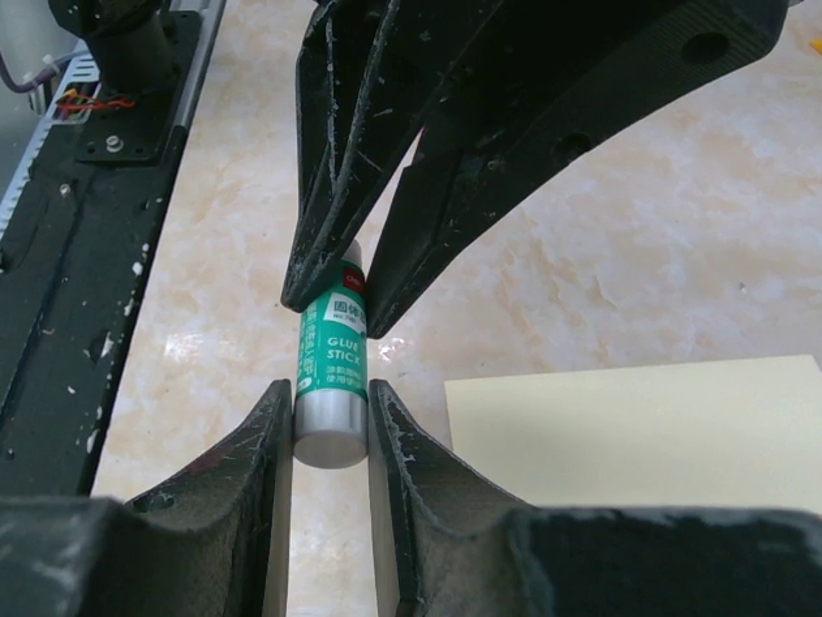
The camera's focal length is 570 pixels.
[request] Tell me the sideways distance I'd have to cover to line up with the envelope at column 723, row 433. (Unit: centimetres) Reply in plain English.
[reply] The left/right gap between the gripper fingers and the envelope at column 723, row 433 measures 21.5cm right.
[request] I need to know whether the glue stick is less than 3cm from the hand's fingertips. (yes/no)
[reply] Yes.
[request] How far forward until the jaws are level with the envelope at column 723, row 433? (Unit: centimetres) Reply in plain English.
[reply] To be level with the envelope at column 723, row 433, the gripper must still advance 7.2cm.
